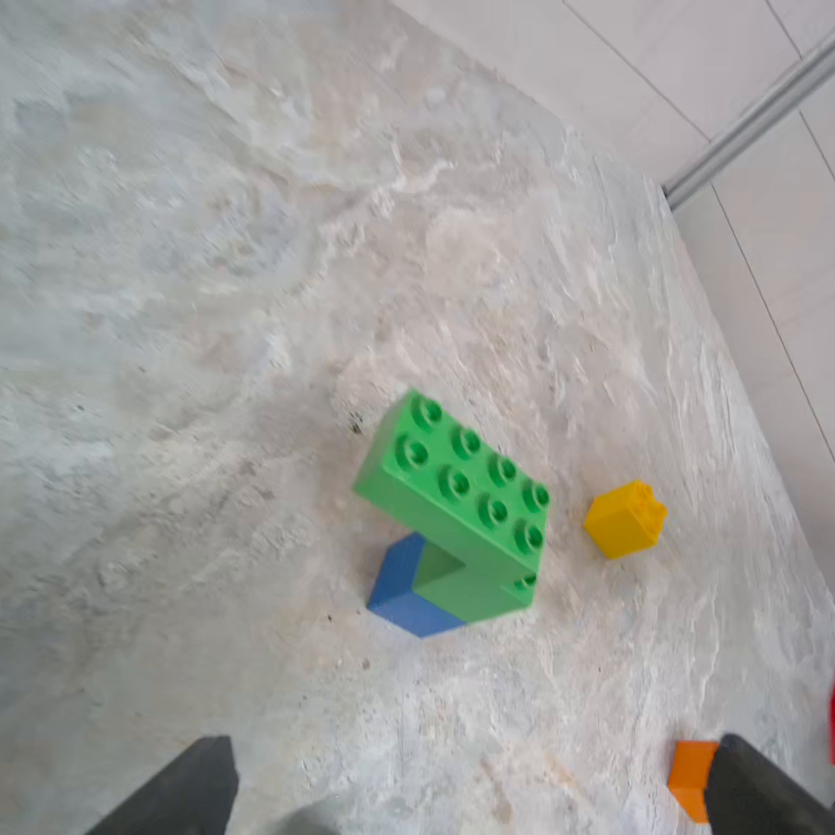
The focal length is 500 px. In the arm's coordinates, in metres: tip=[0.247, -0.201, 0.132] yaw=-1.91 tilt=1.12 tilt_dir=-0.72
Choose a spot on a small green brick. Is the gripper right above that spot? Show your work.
Small green brick: at (452, 489)
Going straight down, the gripper lands at: (265, 764)
Offset right in the image ≈ 0.010 m
Offset up in the image ≈ 0.065 m
Image right, in the arm's axes = (cos(yaw), sin(yaw)) = (cos(-1.91), sin(-1.91)) = (-0.333, -0.943)
Image up, in the arm's axes = (-sin(yaw), cos(yaw)) = (0.943, -0.333)
Move = offset right * image right + offset up * image up = 0.010 * (-0.333, -0.943) + 0.065 * (0.943, -0.333) = (0.058, -0.031) m
Goal = tip + move = (0.247, -0.201) + (0.058, -0.031) = (0.305, -0.232) m
Distance to move = sqrt(0.058^2 + (-0.031)^2) = 0.066 m
Lined up (within 0.02 m)? 0.066 >= 0.02, so no
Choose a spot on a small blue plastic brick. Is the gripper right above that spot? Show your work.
Small blue plastic brick: at (412, 613)
Going straight down, the gripper lands at: (265, 764)
Offset right in the image ≈ 0.044 m
Offset up in the image ≈ 0.053 m
Image right, in the arm's axes = (cos(yaw), sin(yaw)) = (cos(-1.91), sin(-1.91)) = (-0.333, -0.943)
Image up, in the arm's axes = (-sin(yaw), cos(yaw)) = (0.943, -0.333)
Move = offset right * image right + offset up * image up = 0.044 * (-0.333, -0.943) + 0.053 * (0.943, -0.333) = (0.035, -0.059) m
Goal = tip + move = (0.247, -0.201) + (0.035, -0.059) = (0.282, -0.260) m
Distance to move = sqrt(0.035^2 + (-0.059)^2) = 0.069 m
Lined up (within 0.02 m)? 0.069 >= 0.02, so no
